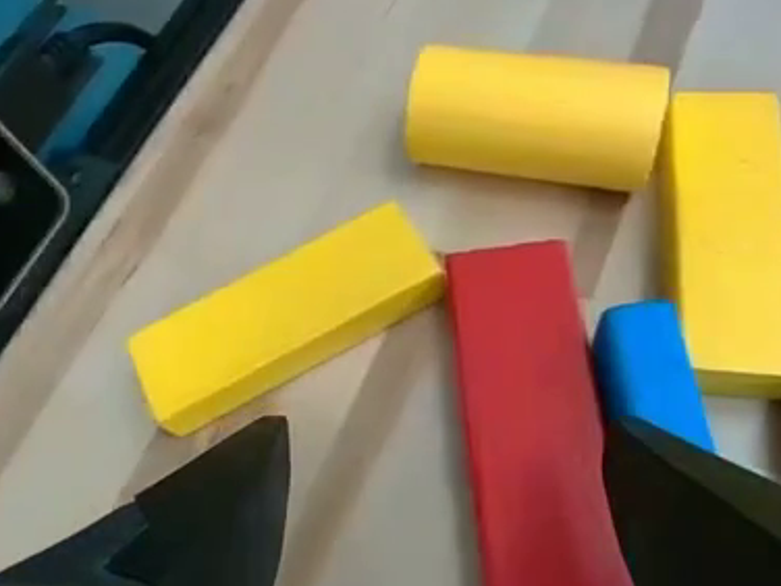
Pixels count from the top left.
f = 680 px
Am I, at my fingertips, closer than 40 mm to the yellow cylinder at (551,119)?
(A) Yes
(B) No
(B) No
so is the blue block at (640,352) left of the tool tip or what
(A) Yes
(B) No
(B) No
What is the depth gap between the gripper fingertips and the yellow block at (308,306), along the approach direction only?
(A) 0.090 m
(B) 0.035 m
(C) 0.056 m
(C) 0.056 m
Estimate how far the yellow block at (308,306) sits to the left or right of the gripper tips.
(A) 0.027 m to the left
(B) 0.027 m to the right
(A) 0.027 m to the left
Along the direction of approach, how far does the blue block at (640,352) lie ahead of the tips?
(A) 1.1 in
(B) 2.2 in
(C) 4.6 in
(A) 1.1 in
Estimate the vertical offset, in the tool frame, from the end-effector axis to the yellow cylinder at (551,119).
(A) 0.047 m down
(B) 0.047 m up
(B) 0.047 m up
